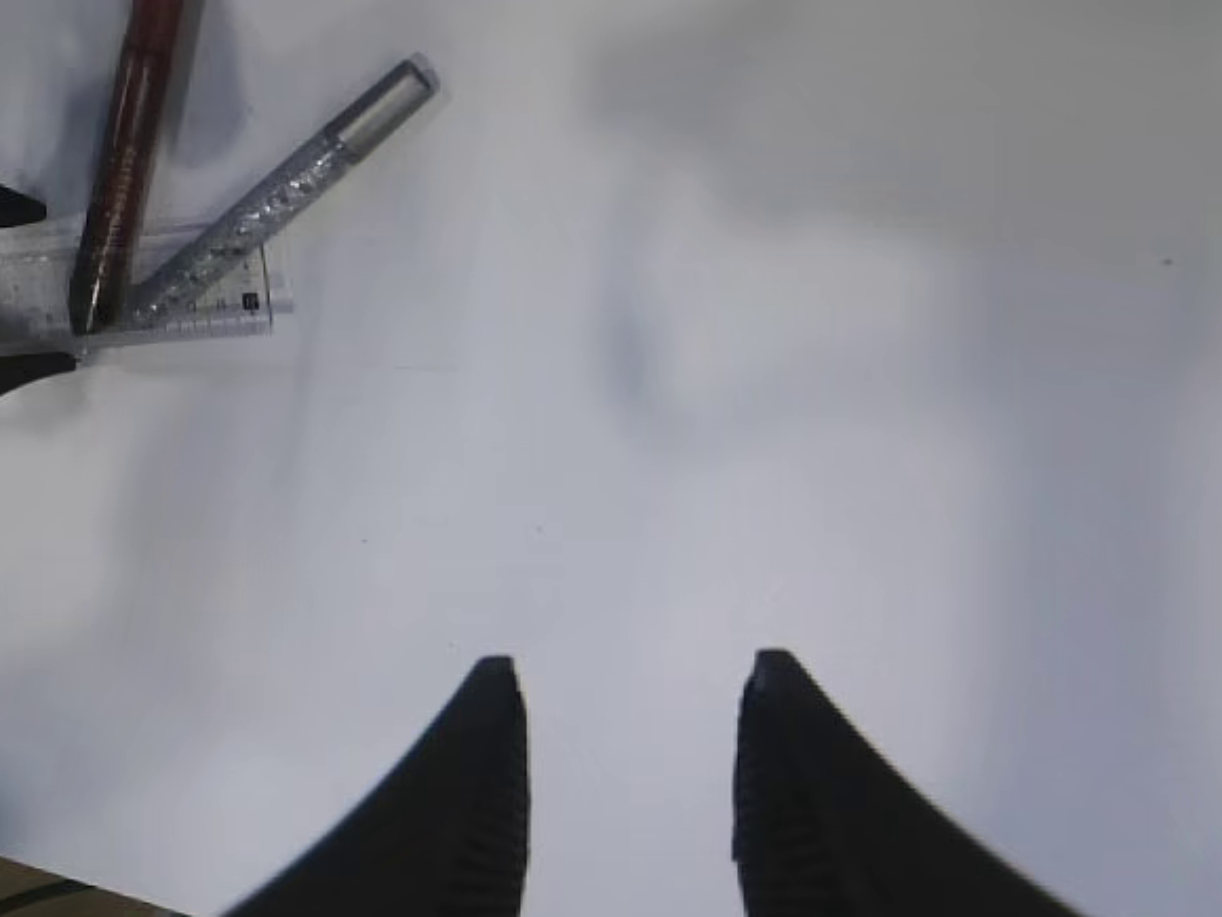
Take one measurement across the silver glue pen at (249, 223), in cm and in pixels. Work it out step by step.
True size ≈ 12.8 cm
Edge pixels: (129, 326), (430, 70)
Size in the image = √((430 − 129)² + (326 − 70)²) = 395 px
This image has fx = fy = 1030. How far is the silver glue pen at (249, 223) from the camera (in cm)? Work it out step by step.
Distance from the camera = focal length × true size / size in the image = 1030 × 12.8 / 395 = 33.4 cm
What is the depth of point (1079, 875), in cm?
30.9
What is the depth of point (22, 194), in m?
0.34
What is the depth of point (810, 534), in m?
0.31
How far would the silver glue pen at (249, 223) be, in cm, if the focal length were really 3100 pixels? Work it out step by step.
Distance from the camera = focal length × true size / size in the image = 3100 × 12.8 / 395 = 100.5 cm
